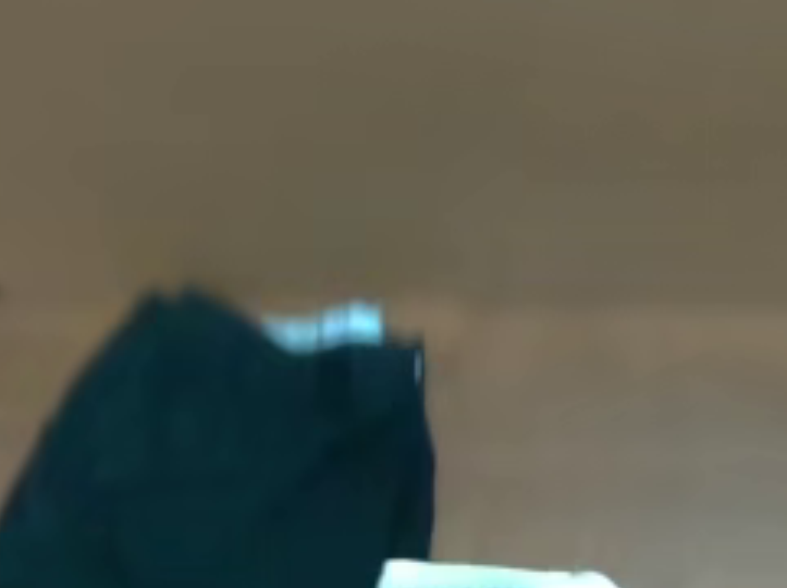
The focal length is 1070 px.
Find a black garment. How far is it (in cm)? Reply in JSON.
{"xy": [220, 498], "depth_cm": 70.8}
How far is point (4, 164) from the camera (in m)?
0.778
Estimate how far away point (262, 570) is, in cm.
66.8
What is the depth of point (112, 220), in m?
0.820
